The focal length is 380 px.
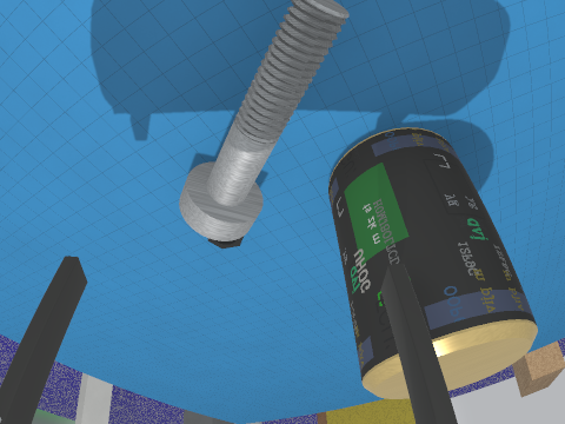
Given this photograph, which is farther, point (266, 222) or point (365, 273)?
point (266, 222)

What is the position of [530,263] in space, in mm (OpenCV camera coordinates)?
(224, 46, 293)

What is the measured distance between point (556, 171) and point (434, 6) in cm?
15.1

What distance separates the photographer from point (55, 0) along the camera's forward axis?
4.55 inches

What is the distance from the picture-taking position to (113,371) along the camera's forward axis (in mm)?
430

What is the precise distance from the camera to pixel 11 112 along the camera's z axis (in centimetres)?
15.0

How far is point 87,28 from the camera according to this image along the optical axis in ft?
0.419

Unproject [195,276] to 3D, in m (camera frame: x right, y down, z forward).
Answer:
(-0.061, 0.046, 0.264)

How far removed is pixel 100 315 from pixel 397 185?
28.0 centimetres

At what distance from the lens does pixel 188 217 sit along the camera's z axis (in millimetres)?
169

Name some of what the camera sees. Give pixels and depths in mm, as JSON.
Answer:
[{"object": "can", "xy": [440, 252], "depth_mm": 127}, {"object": "bolt", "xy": [260, 123], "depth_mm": 139}]

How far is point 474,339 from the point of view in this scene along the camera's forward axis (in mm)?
106

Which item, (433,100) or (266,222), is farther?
(266,222)

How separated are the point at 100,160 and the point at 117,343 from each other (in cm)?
25.3

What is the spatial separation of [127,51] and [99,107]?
0.033 meters

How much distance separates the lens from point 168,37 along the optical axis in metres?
0.136

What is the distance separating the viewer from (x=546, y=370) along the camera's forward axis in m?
1.750
